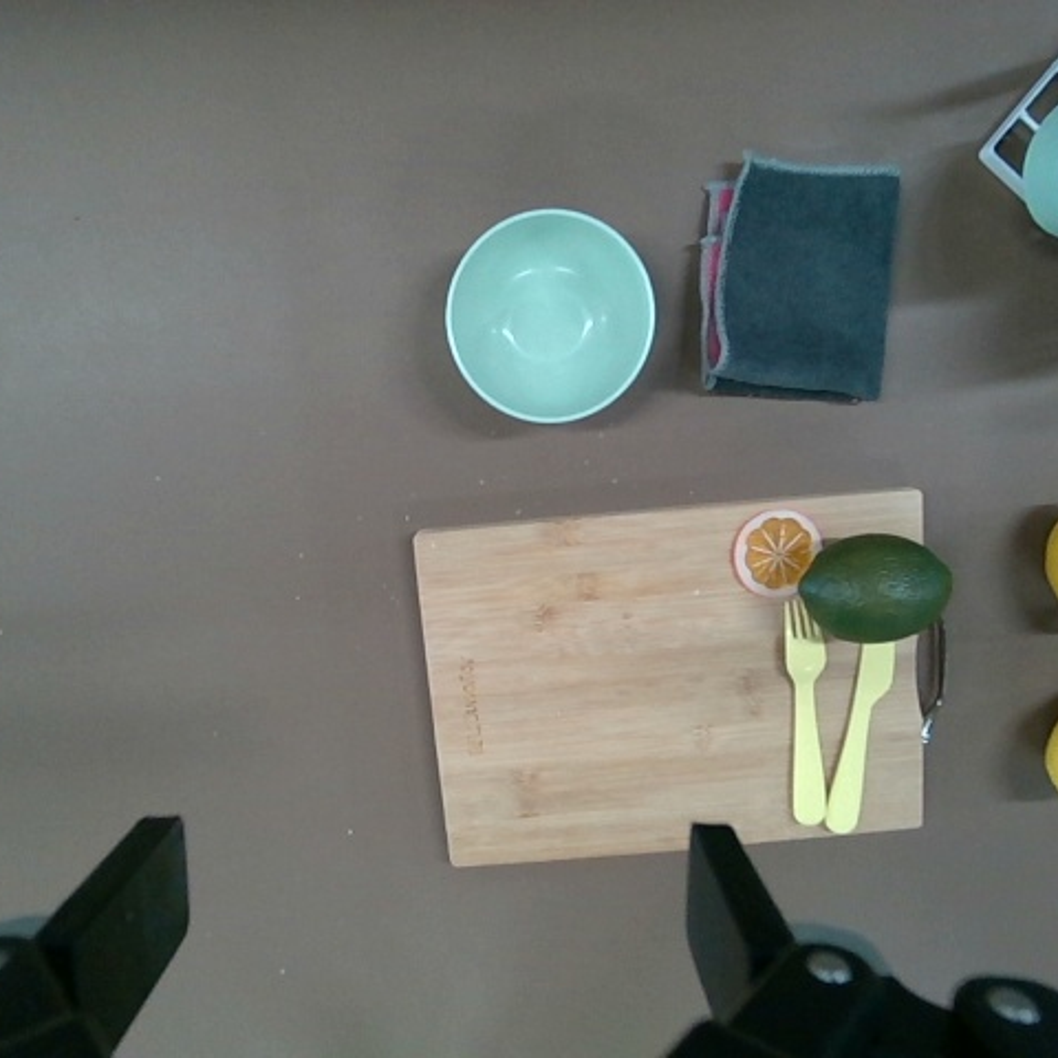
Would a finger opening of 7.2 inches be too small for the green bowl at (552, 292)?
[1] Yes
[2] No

2

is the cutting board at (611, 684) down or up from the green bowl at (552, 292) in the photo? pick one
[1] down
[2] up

1

